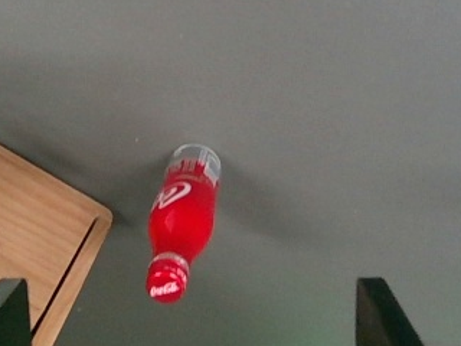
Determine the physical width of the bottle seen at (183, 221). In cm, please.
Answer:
5.2 centimeters.
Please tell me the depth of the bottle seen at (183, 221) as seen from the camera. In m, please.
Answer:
0.427 meters.
